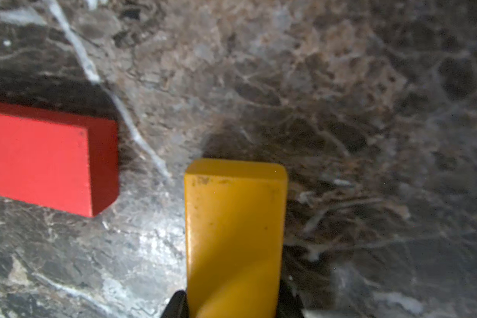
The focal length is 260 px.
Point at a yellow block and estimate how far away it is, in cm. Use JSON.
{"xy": [235, 192], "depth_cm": 7.3}
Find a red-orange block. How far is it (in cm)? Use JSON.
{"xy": [27, 154], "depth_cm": 8.7}
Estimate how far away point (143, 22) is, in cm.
8.3
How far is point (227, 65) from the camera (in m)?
0.080
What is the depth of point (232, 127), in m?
0.085
